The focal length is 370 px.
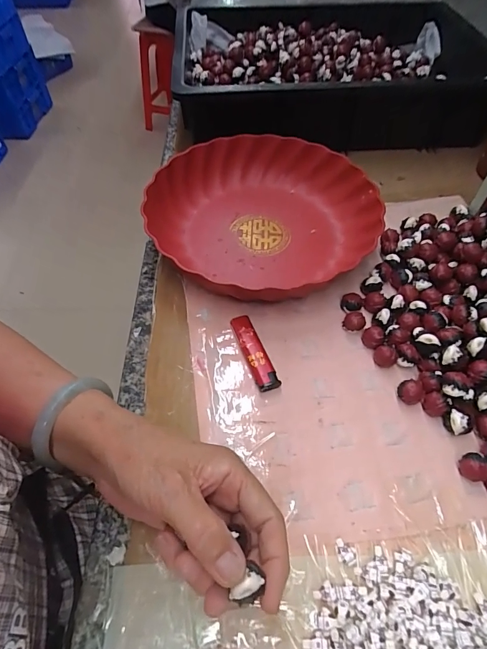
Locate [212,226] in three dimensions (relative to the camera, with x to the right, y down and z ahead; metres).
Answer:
(-0.037, -0.116, 0.443)

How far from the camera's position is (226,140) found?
18.08 inches

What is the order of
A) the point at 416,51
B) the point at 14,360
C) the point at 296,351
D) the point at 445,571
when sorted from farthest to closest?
the point at 416,51
the point at 296,351
the point at 14,360
the point at 445,571

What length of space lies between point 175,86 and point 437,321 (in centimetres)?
42.2

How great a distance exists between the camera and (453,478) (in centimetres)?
27.8

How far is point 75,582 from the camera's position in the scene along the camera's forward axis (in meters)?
0.28

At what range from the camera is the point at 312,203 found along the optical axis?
1.534 ft

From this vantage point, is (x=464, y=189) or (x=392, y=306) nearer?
(x=392, y=306)

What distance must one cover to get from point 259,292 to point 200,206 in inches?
7.59

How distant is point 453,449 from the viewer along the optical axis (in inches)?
11.47

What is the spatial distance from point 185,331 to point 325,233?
20.2cm

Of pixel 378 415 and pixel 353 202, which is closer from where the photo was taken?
pixel 378 415

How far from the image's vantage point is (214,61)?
578 millimetres

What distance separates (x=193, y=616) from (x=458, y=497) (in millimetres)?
198

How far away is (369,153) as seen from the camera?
54.6cm

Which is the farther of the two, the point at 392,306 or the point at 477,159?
the point at 477,159

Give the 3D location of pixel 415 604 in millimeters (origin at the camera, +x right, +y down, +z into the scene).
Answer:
(103, 168, 224)

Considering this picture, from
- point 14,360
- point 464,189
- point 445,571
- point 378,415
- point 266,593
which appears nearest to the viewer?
point 266,593

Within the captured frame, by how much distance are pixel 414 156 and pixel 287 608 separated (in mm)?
580

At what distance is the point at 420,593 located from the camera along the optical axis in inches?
8.87

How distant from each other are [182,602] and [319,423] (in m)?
0.15

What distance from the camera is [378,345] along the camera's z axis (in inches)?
13.13

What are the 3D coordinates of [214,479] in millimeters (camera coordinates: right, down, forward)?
(-17, 92, 220)
